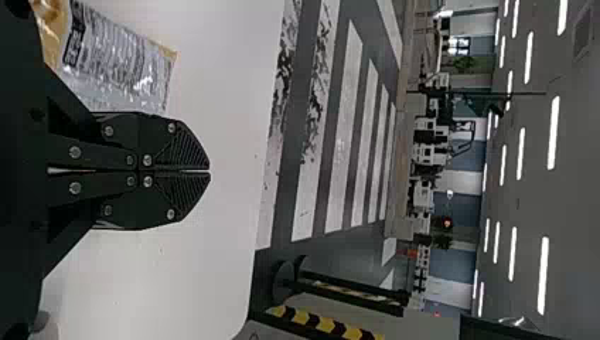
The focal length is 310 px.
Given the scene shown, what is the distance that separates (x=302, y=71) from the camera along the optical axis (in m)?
2.33

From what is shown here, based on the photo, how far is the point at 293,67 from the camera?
2204 mm

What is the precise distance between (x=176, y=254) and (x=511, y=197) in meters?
9.20

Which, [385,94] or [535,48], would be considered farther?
[535,48]

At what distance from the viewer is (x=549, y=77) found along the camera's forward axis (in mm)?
5588

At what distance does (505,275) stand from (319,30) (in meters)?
7.75

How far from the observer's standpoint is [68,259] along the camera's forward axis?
28.6 centimetres

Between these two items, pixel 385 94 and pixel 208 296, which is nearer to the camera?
pixel 208 296

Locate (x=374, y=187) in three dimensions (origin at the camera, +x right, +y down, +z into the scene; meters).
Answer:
(1.124, 0.308, 4.980)

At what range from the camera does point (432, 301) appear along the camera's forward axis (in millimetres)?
12505

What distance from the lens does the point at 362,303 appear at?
198.4 cm

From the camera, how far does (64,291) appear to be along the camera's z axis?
11.24 inches

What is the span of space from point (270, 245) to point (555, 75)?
6.00 m

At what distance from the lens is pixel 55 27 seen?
0.686 feet

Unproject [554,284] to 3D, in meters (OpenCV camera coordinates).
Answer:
(3.722, 1.724, 4.551)

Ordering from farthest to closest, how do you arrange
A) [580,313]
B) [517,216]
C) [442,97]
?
[442,97], [517,216], [580,313]

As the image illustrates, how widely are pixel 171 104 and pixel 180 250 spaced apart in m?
0.19

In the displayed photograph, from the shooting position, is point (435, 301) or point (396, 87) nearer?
point (396, 87)

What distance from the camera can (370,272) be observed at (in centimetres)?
527.3

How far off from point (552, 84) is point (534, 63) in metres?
1.68

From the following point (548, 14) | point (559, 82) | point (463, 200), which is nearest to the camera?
point (559, 82)

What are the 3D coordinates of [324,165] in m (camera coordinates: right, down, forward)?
(0.189, -0.035, 2.929)

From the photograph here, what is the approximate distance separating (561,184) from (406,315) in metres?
4.00
